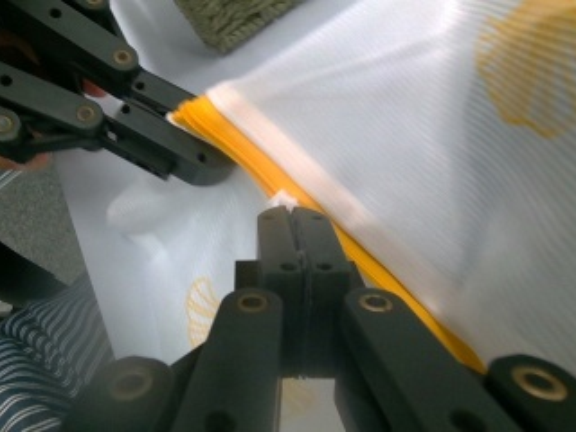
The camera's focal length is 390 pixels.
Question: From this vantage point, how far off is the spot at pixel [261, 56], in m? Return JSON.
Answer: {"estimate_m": 0.200}

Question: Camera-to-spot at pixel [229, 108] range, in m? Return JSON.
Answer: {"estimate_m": 0.166}

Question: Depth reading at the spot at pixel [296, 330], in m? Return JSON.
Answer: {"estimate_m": 0.081}

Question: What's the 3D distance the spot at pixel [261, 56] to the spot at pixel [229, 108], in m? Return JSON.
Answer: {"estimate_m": 0.050}

